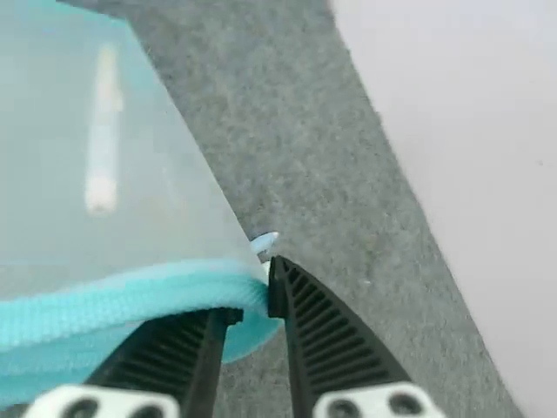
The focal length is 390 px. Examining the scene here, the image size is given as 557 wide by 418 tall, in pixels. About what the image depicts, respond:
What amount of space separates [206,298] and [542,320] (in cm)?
42.8

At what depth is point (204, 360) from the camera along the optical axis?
0.300 ft

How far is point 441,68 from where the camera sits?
348 mm

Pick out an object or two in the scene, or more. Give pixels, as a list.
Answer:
- white stick (103, 131)

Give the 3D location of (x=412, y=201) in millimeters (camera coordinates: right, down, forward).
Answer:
(137, -9, 431)

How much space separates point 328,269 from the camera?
343mm

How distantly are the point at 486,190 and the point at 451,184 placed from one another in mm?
33

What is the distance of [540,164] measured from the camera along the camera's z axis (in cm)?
33.5

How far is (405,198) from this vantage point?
425 mm

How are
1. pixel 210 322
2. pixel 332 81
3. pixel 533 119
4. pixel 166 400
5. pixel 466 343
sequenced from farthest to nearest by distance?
pixel 466 343
pixel 332 81
pixel 533 119
pixel 210 322
pixel 166 400

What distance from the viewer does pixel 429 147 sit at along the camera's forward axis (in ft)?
1.28

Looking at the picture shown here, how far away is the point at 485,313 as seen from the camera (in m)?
0.45

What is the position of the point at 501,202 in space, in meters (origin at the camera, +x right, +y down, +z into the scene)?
(0.203, -0.007, 0.374)

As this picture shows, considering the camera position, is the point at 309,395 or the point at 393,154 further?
the point at 393,154

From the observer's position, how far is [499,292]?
0.42m

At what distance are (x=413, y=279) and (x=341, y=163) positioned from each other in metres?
0.15

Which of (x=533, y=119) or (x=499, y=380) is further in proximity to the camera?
(x=499, y=380)
